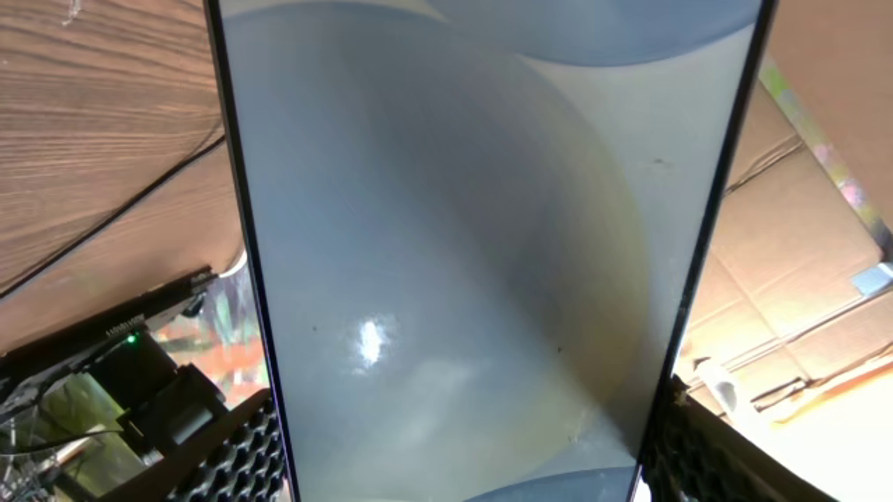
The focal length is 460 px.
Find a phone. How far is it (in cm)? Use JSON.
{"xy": [482, 141], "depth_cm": 6.7}
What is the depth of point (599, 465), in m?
0.087
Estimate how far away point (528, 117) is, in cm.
6.6
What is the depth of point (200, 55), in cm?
23.3
